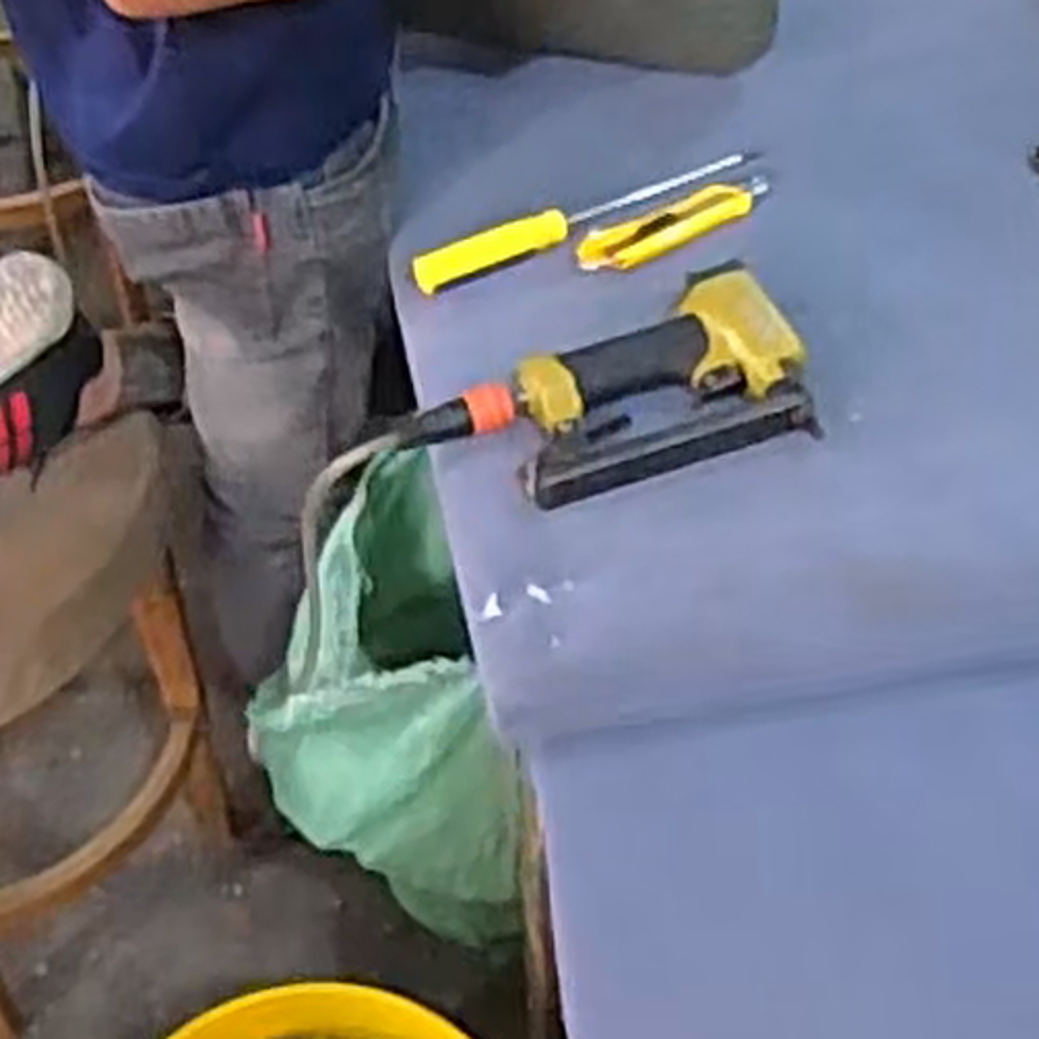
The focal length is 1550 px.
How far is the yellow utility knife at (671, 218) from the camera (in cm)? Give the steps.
Opposite edges: (577, 263), (770, 188)
Real size across the line of sight ≈ 14.7 cm
Apparent size = √((770 - 577)² + (263 - 188)²) = 207 px
Distance = focal length · real size / apparent size = 1550 · 14.7 / 207 = 110.1 cm
